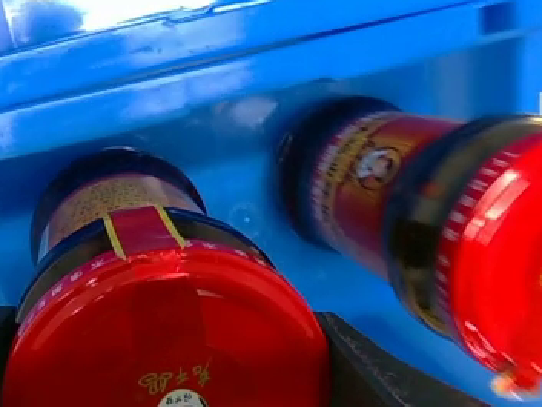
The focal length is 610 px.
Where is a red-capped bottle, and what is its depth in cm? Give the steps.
Position in the image: (168, 389)
Opposite edges: (21, 325), (328, 381)
Size in the image = sqrt((328 - 21)**2 + (381 - 325)**2) = 312 px
Actual size ~ 5.6 cm
Distance from the camera = focal length * actual size / size in the image = 610 * 5.6 / 312 = 10.9 cm
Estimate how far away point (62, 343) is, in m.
0.104
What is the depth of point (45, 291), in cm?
11.8
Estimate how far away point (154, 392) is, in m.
0.109
